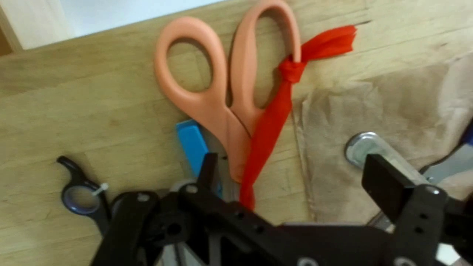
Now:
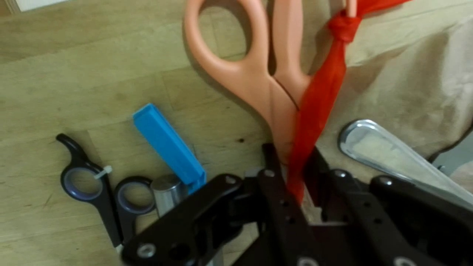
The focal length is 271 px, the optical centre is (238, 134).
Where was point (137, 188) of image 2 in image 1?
hidden
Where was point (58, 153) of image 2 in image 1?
[58, 173]
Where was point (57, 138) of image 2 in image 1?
[57, 160]
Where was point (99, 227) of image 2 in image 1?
[97, 237]
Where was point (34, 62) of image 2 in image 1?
[35, 94]
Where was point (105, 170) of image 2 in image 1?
[101, 188]
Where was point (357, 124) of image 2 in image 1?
moved
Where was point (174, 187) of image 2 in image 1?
hidden
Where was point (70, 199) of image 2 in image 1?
[70, 213]
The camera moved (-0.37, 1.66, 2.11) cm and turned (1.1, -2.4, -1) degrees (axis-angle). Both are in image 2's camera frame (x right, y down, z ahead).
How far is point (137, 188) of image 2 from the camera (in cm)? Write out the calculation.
Same point in image 1: hidden, so can't triangulate
Estimated depth ≈ 18.0 cm
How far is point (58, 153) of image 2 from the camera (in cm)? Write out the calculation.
Same point in image 1: (58, 173)
Lens distortion: small
Corrected for the turn = (58, 173) rotated by (-1.1, 2.4, 1) degrees = (73, 174)
Disparity in y = 174 − 153 = 21 px
Pixels from centre = 174 − 134 = 40 px
Depth = (focal length × move down − pixels from centre × move ahead) / disparity = (271 × 1.66 − 40 × 2.11) / 21 = (449.86 − 84.4) / 21 = 365.46 / 21 = 17.4 cm
